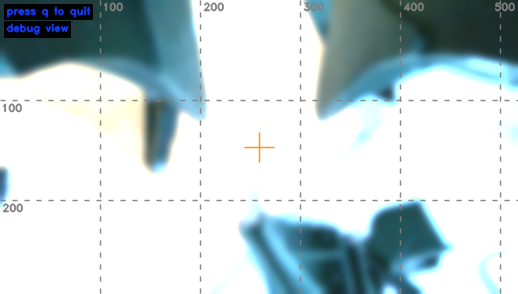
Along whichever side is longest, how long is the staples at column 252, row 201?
Best guess, 27 mm.
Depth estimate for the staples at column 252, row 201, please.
Estimated at 166 mm.
